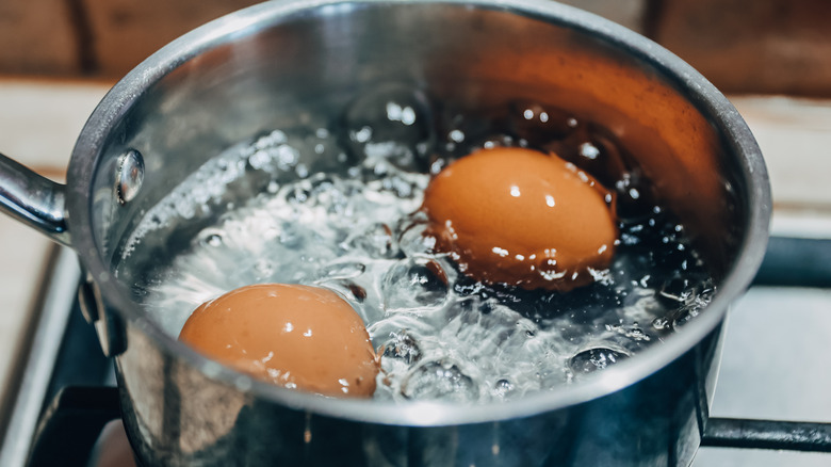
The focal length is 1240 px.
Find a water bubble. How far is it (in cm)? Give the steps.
Location: (391, 127)
Edges: (346, 110), (434, 143)
Size in the image = sqrt((434 - 346)^2 + (143 - 110)^2) = 94 px
Real size ≈ 3.1 cm
Distance = focal length * real size / size in the image = 1240 * 3.1 / 94 = 40.9 cm
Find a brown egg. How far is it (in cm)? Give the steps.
Location: (288, 337)
Edges: (192, 316), (377, 363)
Size in the image = sqrt((377 - 192)^2 + (363 - 316)^2) = 191 px
Real size ≈ 4.8 cm
Distance = focal length * real size / size in the image = 1240 * 4.8 / 191 = 31.2 cm
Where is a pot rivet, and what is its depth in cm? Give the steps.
Location: (129, 176)
Edges: (123, 205), (134, 149)
Size in the image = sqrt((134 - 123)^2 + (205 - 149)^2) = 57 px
Real size ≈ 1.6 cm
Distance = focal length * real size / size in the image = 1240 * 1.6 / 57 = 34.8 cm
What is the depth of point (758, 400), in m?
0.379
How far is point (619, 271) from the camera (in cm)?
36.2
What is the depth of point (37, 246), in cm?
44.0
